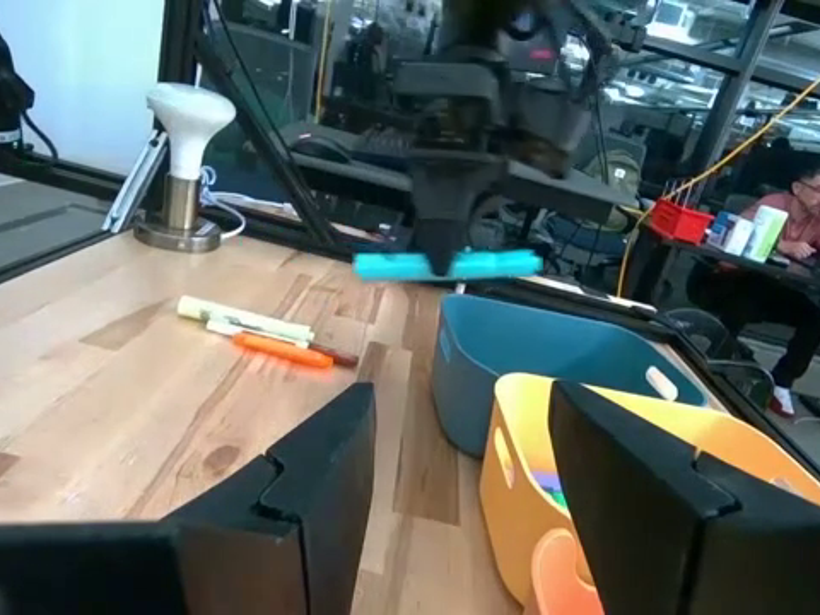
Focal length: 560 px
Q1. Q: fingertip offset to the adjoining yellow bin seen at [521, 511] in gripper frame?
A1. right 4.7 centimetres / down 14.1 centimetres / forward 13.3 centimetres

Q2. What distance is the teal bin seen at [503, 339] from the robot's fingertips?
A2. ~40.9 centimetres

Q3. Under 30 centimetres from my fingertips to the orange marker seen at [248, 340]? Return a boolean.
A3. false

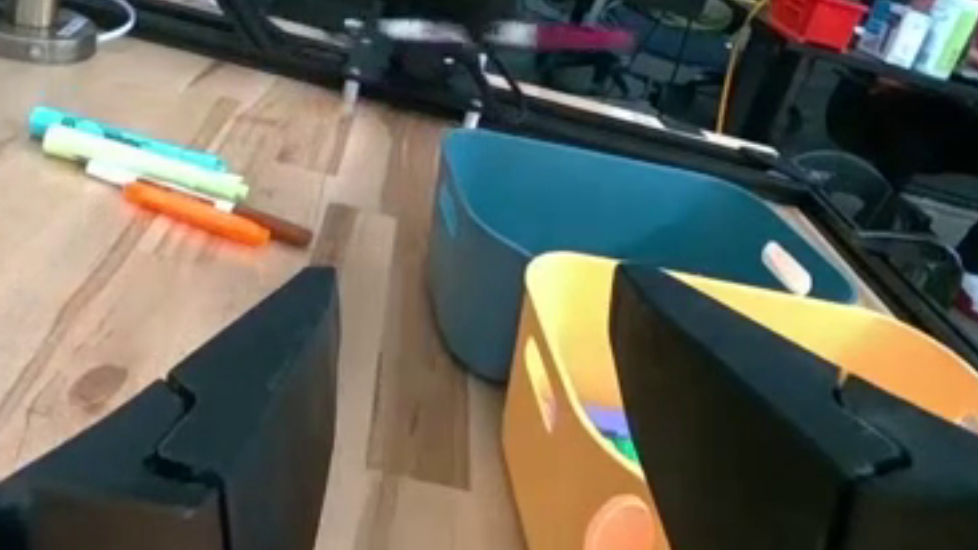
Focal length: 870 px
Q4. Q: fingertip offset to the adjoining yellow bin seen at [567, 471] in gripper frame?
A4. right 4.7 centimetres / down 14.1 centimetres / forward 13.3 centimetres

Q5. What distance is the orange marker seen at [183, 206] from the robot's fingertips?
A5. ~38.8 centimetres

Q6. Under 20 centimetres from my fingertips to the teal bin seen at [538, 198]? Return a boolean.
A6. false

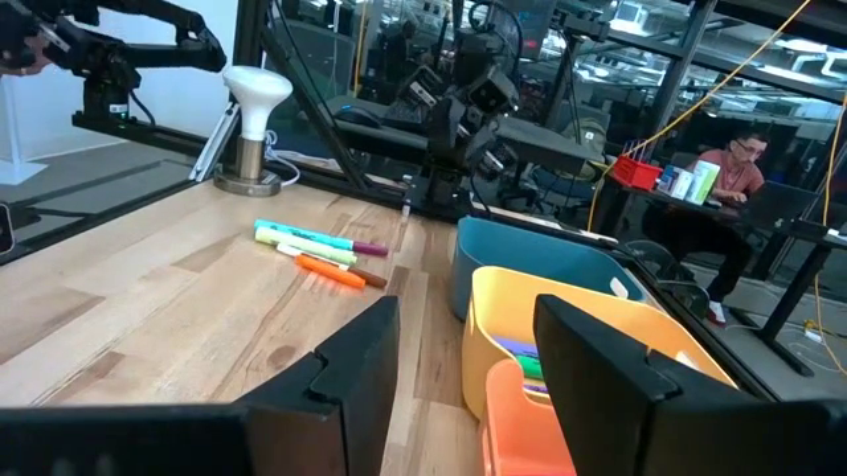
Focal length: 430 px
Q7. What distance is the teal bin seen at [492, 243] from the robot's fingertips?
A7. ~40.6 centimetres

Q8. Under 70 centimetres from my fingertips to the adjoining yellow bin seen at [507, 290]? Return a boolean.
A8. true

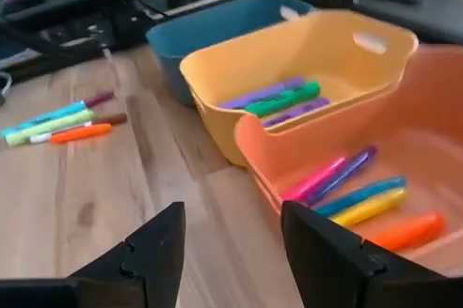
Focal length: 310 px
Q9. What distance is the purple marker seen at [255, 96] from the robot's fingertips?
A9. ~27.9 centimetres

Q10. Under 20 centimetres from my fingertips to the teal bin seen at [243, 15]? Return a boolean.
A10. false

